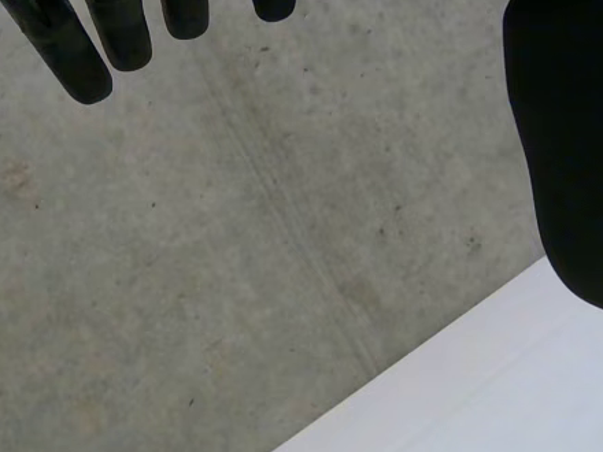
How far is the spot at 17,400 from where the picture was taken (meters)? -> 0.551 meters
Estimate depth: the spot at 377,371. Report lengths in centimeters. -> 67.3 centimeters
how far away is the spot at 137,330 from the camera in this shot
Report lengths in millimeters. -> 592 millimeters
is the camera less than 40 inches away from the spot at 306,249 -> Yes
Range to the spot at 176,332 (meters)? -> 0.604 meters
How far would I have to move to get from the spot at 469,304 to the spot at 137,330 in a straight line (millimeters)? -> 426 millimeters
